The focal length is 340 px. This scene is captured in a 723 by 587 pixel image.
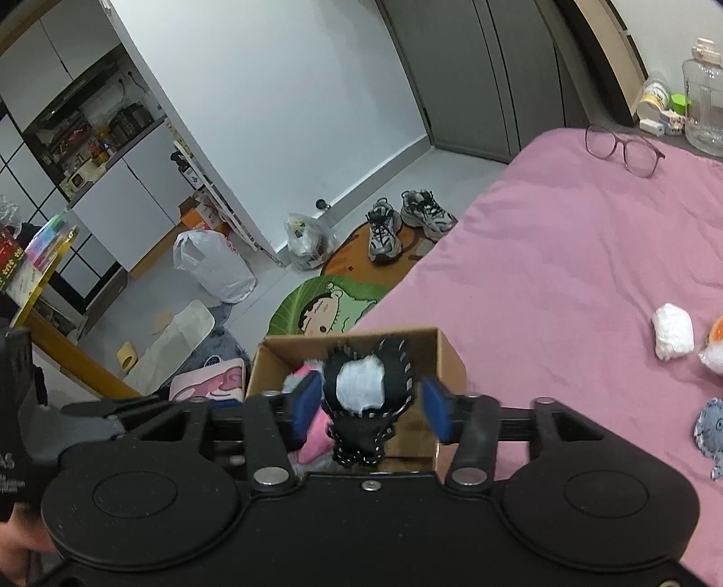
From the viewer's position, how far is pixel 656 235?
28.3cm

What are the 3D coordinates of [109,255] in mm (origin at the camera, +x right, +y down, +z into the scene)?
(-2139, -344, 2134)

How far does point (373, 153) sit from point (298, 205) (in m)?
0.412

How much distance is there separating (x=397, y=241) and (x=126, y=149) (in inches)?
75.11

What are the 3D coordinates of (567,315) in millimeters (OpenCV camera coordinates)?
(189, 17, 288)

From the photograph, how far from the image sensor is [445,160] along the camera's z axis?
1441 millimetres

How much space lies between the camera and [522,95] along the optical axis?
37.94 inches

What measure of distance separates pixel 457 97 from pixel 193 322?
4.860 feet

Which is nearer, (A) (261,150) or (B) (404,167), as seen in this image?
(A) (261,150)

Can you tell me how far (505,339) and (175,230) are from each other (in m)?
2.353

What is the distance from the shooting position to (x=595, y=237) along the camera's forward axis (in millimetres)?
319

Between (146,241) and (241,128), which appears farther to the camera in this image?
(146,241)

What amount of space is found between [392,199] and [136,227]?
175.9cm

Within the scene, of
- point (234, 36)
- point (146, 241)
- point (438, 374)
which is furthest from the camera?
point (146, 241)

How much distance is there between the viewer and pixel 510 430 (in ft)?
0.283

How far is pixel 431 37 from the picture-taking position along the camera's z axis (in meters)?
1.026

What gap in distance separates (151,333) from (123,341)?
1.085ft

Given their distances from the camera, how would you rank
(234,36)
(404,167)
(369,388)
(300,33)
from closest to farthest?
(369,388) < (234,36) < (300,33) < (404,167)

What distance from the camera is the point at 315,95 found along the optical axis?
1102mm

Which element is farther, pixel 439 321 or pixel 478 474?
pixel 439 321

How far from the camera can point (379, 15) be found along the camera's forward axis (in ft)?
3.456

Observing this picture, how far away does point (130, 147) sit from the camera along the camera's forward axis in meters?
1.608

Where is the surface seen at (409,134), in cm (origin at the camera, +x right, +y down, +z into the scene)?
(17.7, -76.4, 144.5)
